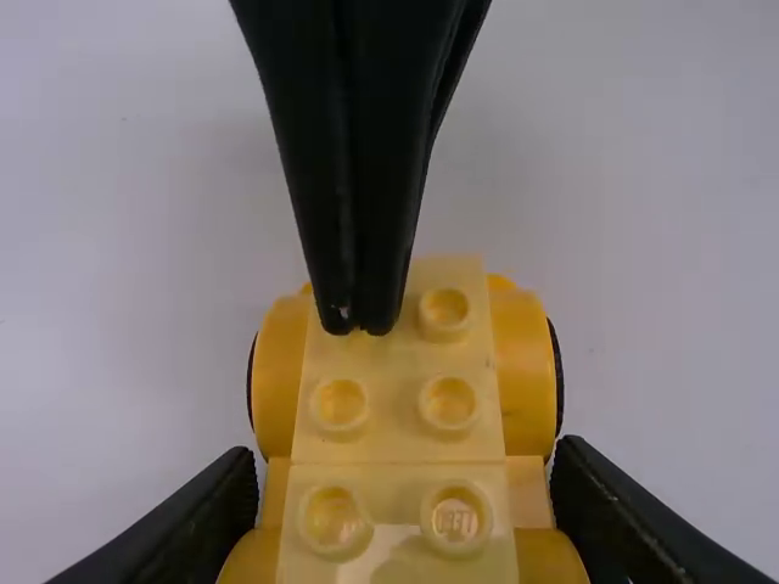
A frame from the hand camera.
[request] For the TCP to reach the yellow studded plastic block seen at (407, 396), what translation is needed in the TCP frame, in inches?
[reply] Right 0.0 inches / up 1.1 inches / back 0.5 inches.
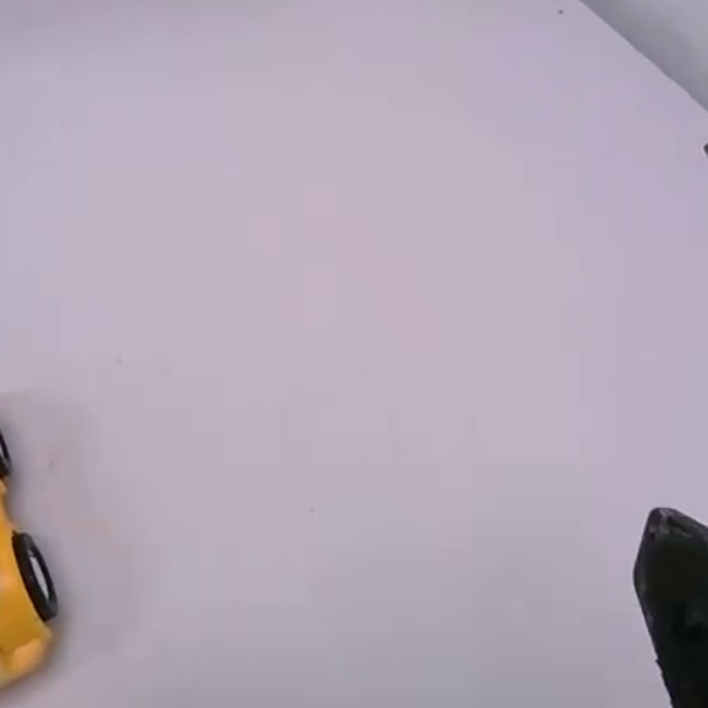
[request] For the TCP to reach the black wheel seen at (29, 561), what translation is needed in the TCP frame, in inches?
[reply] Left 3.2 inches / down 3.0 inches / forward 2.7 inches.
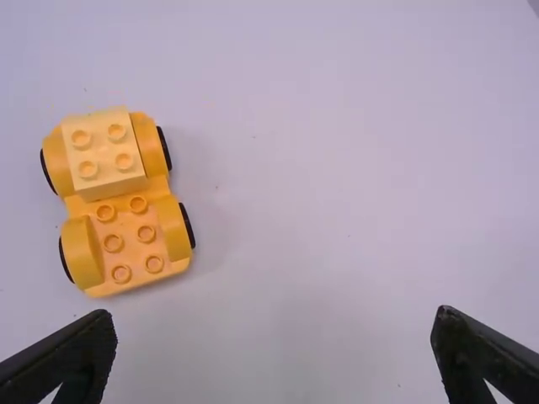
[request] For the TCP to reach the pale yellow block seen at (99, 140), what translation is needed in the TCP frame, in inches?
[reply] Left 3.2 inches / up 1.3 inches / forward 3.3 inches.
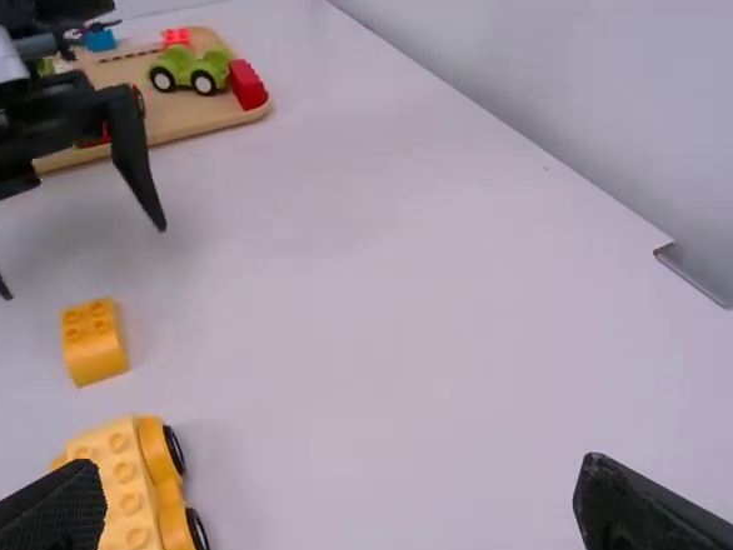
[request] For the TCP to reach the black wheel seen at (195, 524), what translation is needed in the TCP frame, in inches?
[reply] Left 2.5 inches / down 4.5 inches / forward 3.4 inches.
